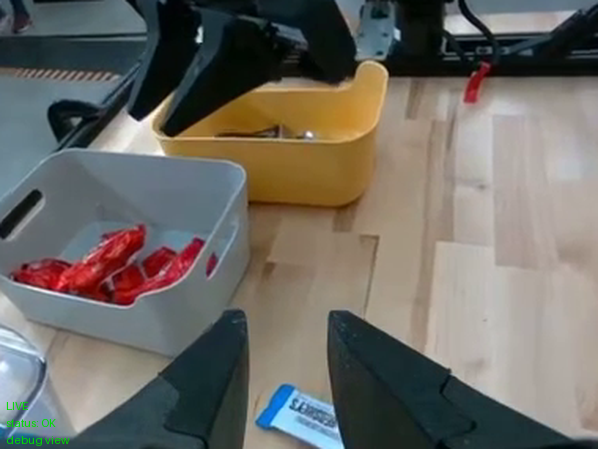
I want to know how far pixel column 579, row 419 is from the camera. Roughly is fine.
approximately 31 cm
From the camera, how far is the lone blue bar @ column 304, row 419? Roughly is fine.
approximately 31 cm
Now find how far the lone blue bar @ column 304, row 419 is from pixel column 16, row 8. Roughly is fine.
approximately 425 cm
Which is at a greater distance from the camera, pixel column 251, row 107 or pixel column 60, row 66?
pixel column 60, row 66
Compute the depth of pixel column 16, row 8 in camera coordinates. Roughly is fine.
approximately 359 cm
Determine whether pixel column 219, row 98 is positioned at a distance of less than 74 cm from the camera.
yes
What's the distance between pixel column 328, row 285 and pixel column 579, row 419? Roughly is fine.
approximately 18 cm
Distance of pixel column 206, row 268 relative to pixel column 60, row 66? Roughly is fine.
approximately 319 cm
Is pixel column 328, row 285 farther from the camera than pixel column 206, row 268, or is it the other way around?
pixel column 328, row 285
